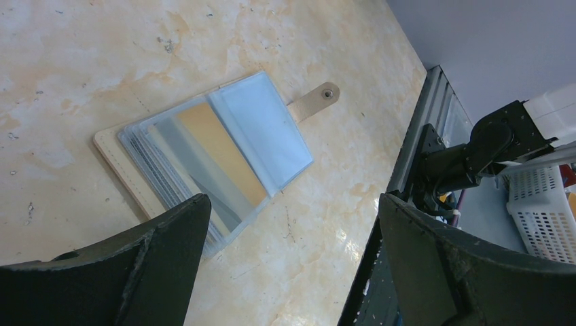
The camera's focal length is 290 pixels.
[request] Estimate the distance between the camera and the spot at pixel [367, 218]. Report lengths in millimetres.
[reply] 332 millimetres
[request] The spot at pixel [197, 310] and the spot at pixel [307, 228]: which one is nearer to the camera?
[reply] The spot at pixel [197, 310]
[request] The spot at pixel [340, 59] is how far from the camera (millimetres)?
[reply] 381 millimetres
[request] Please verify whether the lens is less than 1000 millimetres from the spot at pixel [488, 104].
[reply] Yep
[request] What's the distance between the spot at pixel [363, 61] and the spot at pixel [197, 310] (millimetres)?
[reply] 371 millimetres
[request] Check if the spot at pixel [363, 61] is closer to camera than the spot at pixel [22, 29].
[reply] Nope
